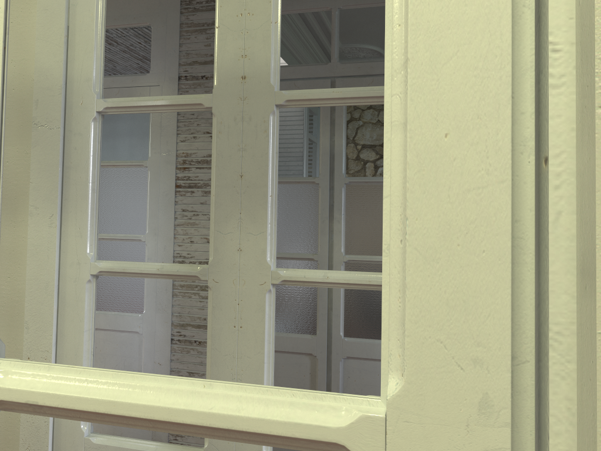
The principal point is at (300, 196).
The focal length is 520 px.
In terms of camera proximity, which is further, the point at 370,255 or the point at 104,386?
the point at 370,255

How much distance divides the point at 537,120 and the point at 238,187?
98cm

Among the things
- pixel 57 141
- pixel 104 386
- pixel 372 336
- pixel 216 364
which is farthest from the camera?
pixel 372 336

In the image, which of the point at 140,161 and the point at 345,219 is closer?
the point at 345,219

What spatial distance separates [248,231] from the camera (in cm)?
128

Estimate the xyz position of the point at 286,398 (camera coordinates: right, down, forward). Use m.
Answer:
(-0.01, 0.14, 0.37)

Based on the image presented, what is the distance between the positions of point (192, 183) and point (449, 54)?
2.74 m

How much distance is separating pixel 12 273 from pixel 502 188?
4.81 ft

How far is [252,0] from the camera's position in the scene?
1301mm

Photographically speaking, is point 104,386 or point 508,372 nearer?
point 508,372

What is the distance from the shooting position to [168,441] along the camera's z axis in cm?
295

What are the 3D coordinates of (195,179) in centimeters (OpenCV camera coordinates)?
(-60, -9, 298)

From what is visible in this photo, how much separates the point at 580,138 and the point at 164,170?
2880mm

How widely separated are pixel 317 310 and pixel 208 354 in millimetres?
1523

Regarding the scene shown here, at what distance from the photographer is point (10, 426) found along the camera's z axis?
142 cm

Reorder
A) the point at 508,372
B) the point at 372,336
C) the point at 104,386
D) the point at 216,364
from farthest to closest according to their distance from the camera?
the point at 372,336
the point at 216,364
the point at 104,386
the point at 508,372

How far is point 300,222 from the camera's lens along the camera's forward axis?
9.24 feet

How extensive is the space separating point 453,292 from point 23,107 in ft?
4.79

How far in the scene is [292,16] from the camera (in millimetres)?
2881

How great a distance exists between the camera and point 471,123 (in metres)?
0.34

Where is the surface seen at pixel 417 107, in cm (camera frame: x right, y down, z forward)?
(8, -6, 34)

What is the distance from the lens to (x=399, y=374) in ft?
1.14

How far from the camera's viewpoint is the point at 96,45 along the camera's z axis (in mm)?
1414
